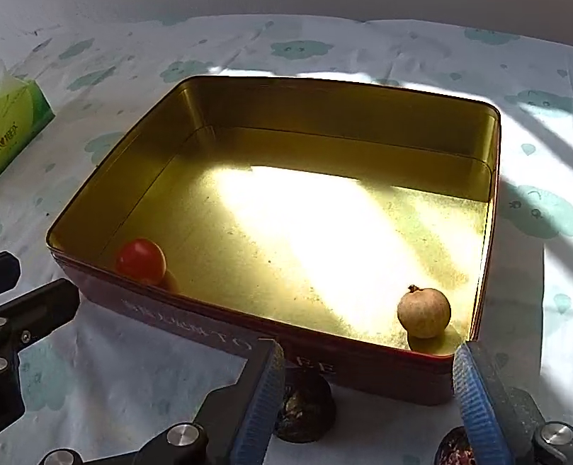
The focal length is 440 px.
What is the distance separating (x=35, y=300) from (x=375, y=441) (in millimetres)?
156

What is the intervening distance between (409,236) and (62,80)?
0.508 m

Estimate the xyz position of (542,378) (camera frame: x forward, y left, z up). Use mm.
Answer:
(174, -120, -71)

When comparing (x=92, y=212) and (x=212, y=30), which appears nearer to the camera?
(x=92, y=212)

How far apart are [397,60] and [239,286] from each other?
0.268m

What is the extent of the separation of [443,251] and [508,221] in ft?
0.163

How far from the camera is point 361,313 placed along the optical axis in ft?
0.717

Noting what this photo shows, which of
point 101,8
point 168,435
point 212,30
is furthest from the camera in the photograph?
point 101,8

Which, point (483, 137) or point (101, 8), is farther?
point (101, 8)

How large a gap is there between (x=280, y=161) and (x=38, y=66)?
532 mm

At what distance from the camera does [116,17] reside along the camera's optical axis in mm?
765

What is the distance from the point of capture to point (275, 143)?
322mm

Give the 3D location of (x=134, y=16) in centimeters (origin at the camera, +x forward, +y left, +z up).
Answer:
(74.4, 31.3, 41.4)

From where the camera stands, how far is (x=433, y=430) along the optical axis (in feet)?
0.565

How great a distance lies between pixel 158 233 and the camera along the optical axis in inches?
11.20

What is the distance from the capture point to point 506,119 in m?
0.304

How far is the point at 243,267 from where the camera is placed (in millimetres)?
253

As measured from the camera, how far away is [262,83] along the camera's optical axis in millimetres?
297

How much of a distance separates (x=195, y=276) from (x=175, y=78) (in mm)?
265

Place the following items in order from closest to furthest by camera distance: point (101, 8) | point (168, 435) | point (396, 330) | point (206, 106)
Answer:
point (168, 435) < point (396, 330) < point (206, 106) < point (101, 8)

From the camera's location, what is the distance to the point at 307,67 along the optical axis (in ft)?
1.302

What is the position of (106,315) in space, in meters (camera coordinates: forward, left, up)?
(0.247, 0.111, -0.049)

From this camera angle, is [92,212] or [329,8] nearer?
[92,212]
